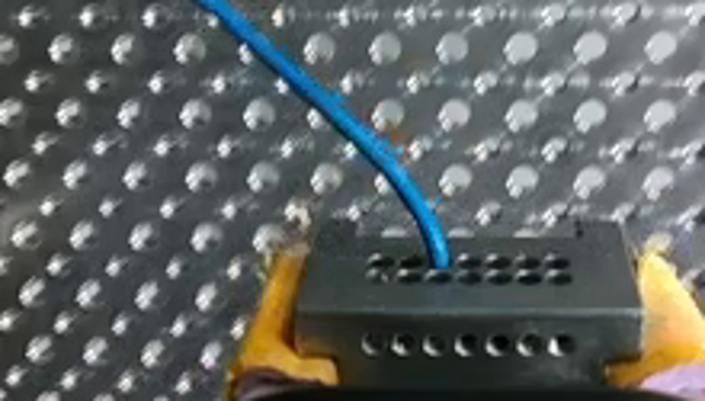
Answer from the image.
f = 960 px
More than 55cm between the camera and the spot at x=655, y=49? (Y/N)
N

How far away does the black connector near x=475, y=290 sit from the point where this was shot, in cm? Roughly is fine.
The depth is 12cm.

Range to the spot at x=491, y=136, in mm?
Its depth is about 282mm.

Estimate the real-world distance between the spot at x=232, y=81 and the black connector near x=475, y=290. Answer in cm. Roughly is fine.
They're about 19cm apart.

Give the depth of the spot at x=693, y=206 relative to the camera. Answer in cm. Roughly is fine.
Depth: 27cm.

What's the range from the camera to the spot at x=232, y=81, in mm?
I'd say 296mm.

